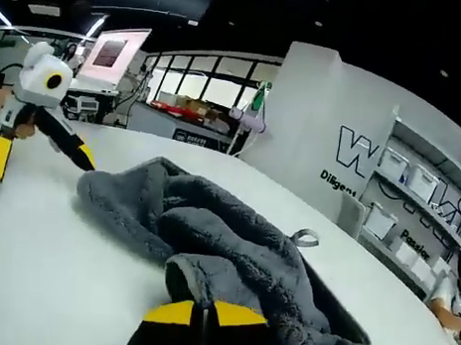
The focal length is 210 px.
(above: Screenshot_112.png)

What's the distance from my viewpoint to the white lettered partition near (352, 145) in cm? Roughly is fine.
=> 223 cm
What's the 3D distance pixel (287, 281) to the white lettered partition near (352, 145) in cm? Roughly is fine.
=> 257 cm
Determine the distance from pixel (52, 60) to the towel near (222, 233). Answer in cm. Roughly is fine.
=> 31 cm
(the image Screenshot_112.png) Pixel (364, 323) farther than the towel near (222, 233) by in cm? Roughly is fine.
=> 4 cm
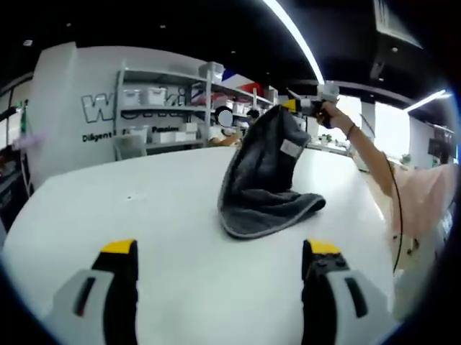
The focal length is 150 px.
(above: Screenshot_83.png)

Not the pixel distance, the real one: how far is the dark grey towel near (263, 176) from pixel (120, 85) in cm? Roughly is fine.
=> 200 cm
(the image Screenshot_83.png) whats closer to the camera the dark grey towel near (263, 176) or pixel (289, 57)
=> the dark grey towel near (263, 176)
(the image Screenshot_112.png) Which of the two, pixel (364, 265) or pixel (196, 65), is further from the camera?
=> pixel (196, 65)
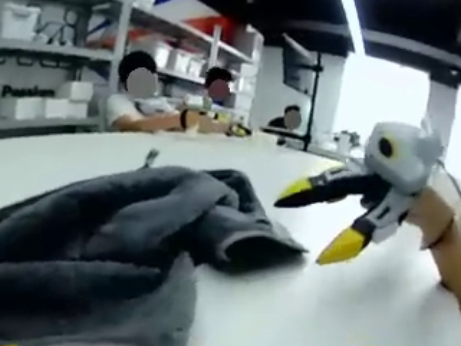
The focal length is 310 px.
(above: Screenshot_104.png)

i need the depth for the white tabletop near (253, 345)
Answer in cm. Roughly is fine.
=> 20 cm
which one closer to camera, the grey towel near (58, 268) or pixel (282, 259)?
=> the grey towel near (58, 268)
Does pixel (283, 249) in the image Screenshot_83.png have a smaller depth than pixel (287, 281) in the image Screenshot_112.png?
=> no
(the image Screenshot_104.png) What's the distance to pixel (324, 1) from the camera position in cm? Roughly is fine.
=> 408 cm
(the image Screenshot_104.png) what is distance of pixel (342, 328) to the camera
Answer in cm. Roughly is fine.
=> 23 cm
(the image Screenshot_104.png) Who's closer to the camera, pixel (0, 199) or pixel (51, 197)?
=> pixel (51, 197)
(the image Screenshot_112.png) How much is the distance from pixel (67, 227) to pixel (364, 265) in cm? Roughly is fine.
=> 76 cm
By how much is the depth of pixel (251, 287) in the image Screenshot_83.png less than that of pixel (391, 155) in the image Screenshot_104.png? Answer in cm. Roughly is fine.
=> 15 cm
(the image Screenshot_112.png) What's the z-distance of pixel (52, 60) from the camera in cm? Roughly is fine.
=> 17 cm
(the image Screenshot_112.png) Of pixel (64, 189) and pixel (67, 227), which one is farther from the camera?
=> pixel (64, 189)
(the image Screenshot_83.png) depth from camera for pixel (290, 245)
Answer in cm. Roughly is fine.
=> 21 cm
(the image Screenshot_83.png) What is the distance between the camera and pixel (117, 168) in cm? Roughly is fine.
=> 61 cm
